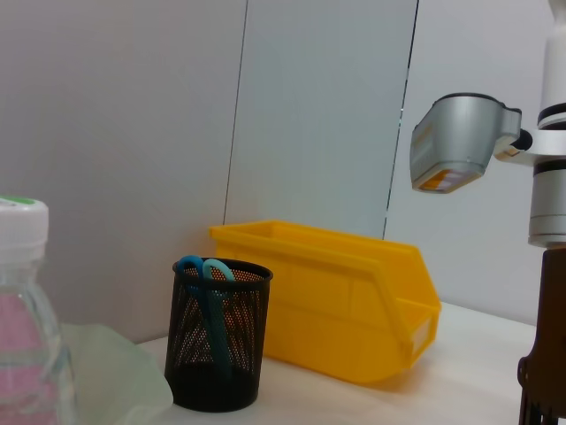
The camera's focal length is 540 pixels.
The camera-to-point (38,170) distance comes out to 434 mm.
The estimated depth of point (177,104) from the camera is 535 mm.
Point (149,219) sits 529 mm from the camera.
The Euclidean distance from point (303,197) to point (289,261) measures 235 mm.
